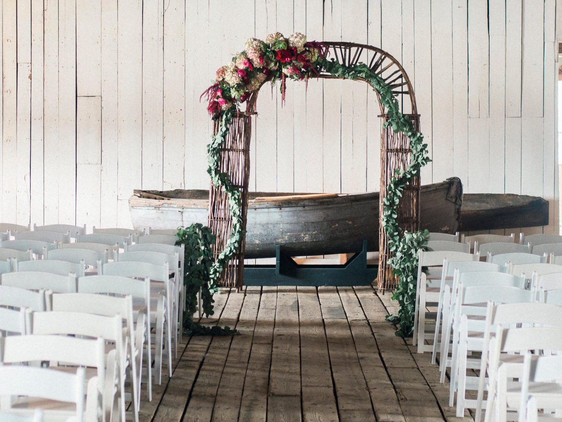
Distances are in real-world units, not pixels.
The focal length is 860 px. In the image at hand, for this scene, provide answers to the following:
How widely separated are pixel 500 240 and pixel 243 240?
108 inches

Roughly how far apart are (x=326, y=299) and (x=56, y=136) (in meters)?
6.15

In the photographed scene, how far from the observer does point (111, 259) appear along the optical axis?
6773mm

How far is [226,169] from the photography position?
8.81 m

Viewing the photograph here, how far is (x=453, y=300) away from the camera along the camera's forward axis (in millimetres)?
5559

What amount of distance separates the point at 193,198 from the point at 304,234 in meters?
2.66

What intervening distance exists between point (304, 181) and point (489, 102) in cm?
315

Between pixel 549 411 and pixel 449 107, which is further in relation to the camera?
pixel 449 107

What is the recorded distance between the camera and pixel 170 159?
13.4 m

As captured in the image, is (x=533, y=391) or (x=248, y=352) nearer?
(x=533, y=391)

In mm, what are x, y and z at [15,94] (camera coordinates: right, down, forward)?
(-4126, -1812, 13441)

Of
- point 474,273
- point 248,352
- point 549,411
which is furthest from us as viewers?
point 248,352

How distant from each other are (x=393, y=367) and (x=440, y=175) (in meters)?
7.30

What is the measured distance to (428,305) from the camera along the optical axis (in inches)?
348

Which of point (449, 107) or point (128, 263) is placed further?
point (449, 107)

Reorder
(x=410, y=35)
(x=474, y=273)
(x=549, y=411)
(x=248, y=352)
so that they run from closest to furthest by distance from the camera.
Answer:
1. (x=549, y=411)
2. (x=474, y=273)
3. (x=248, y=352)
4. (x=410, y=35)

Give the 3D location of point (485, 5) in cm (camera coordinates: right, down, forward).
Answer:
(320, -321, 1307)

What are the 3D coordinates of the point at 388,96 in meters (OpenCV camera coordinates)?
(1.12, -1.20, 8.87)

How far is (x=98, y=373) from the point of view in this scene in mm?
3436

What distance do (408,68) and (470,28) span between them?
116 centimetres

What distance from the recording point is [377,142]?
13.3m

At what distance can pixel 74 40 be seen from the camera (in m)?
13.3

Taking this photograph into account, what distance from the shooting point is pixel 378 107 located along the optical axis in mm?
13320
